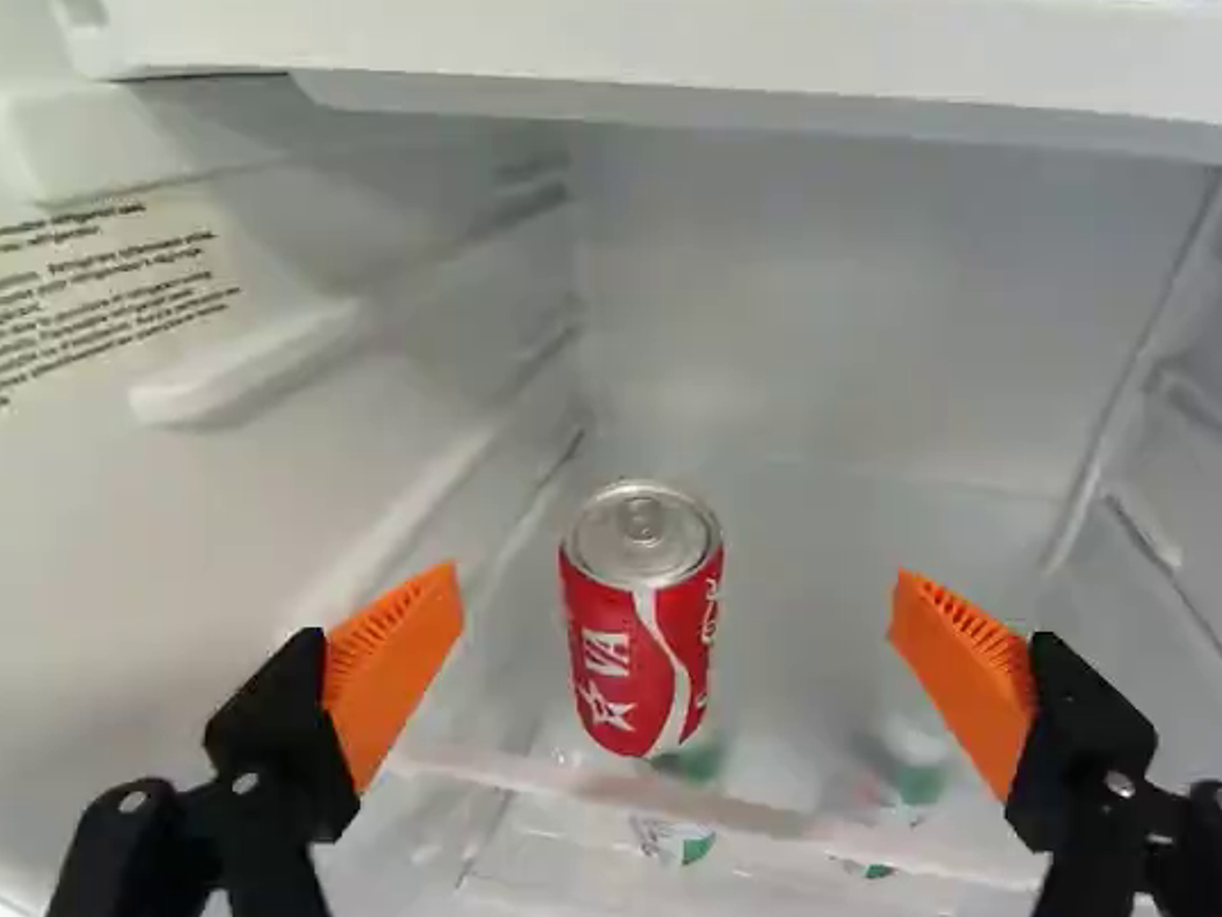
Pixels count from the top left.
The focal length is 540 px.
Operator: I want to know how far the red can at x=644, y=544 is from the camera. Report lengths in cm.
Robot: I'd estimate 18.4 cm.
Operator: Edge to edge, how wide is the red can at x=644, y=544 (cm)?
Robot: I'd say 5.1 cm.
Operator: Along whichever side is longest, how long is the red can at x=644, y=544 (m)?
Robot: 0.108 m.
